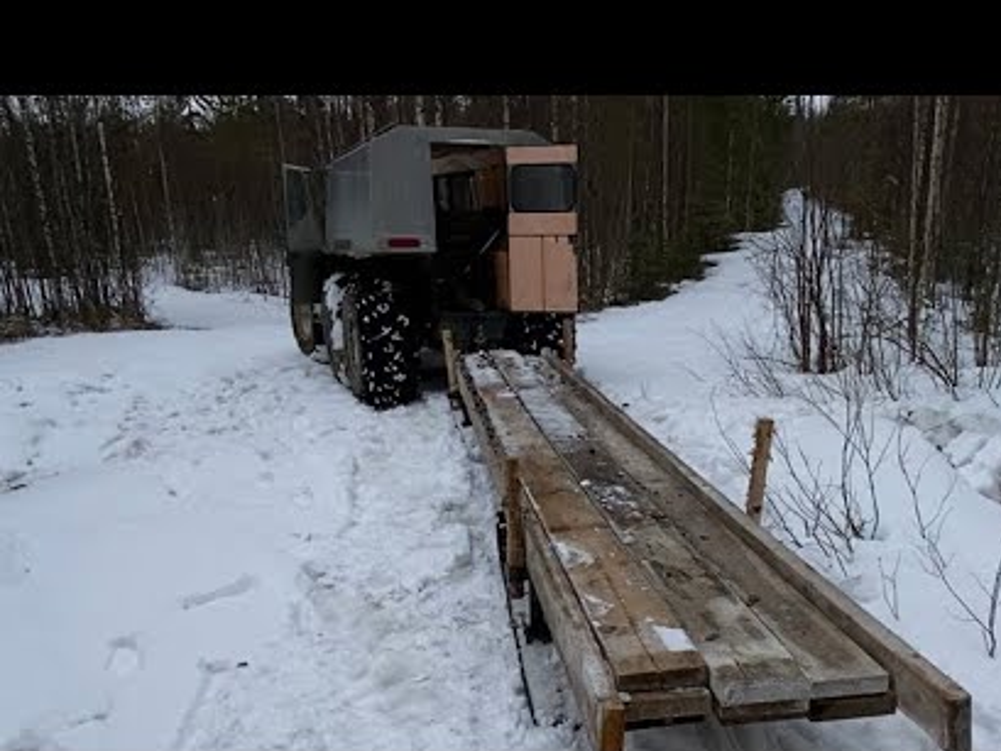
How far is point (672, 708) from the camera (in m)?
2.277
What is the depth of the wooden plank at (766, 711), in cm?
227.1
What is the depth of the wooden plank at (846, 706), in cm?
233.6
